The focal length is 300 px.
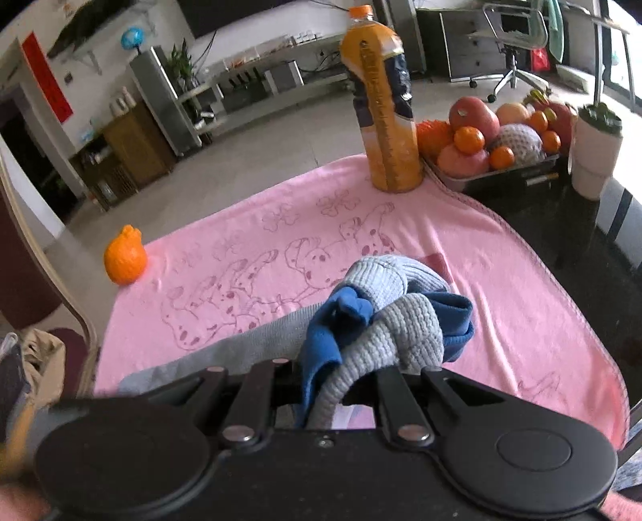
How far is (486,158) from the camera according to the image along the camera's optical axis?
1.203 feet

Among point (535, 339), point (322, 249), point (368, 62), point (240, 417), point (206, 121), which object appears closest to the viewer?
point (240, 417)

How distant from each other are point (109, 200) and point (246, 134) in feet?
4.259

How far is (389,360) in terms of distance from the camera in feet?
0.311

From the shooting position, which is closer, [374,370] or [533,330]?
[374,370]

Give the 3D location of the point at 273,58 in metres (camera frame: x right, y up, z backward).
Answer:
(-0.376, 1.525, -1.651)

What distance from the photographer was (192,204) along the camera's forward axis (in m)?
1.498

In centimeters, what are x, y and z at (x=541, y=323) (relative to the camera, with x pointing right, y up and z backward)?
(23.0, -4.9, -25.8)

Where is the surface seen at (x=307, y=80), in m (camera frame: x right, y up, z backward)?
(-0.144, 1.423, -1.823)

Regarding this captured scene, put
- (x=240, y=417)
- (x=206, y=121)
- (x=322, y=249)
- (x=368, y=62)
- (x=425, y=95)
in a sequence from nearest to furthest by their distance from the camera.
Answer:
1. (x=240, y=417)
2. (x=368, y=62)
3. (x=322, y=249)
4. (x=425, y=95)
5. (x=206, y=121)

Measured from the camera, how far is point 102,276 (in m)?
1.402

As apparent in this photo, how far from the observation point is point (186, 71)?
5.253 ft

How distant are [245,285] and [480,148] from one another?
0.393 metres

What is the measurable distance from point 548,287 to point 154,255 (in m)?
0.676

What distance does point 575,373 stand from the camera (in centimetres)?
21.2

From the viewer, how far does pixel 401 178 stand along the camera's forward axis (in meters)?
0.427

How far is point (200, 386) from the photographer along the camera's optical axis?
78mm

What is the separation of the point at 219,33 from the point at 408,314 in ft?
7.883

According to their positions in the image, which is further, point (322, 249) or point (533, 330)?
point (322, 249)

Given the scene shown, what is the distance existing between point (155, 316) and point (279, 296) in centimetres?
23.1

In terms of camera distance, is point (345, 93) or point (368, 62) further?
point (345, 93)

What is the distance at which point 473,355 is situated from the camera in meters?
0.266

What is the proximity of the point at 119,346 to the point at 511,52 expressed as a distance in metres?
2.296
